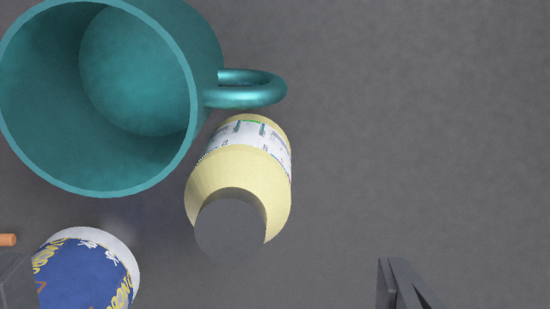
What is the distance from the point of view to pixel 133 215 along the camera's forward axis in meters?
0.333

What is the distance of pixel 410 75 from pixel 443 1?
0.044m

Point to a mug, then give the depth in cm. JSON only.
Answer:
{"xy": [116, 90], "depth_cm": 30.4}

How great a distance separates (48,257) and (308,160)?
0.524 feet

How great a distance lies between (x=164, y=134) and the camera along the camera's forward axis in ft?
1.022

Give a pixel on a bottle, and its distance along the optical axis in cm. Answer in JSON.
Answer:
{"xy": [240, 188], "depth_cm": 22.6}

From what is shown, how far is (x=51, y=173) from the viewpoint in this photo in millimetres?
230

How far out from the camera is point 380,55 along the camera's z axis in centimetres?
29.8

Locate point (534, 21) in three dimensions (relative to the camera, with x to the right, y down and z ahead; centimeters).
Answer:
(14.2, -7.3, 28.9)

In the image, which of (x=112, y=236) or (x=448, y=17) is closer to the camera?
(x=448, y=17)

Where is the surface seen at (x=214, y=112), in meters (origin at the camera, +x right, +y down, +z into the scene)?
(-0.036, -0.025, 0.311)

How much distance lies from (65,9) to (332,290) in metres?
0.231

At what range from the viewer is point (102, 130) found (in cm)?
29.5

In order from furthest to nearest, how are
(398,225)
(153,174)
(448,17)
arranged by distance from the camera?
1. (398,225)
2. (448,17)
3. (153,174)

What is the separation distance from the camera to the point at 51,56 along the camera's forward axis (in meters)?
0.262

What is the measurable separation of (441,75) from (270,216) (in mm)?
138

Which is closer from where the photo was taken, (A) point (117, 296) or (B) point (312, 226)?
(A) point (117, 296)

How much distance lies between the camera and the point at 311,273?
1.123ft

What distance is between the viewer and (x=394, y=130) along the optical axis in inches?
12.24
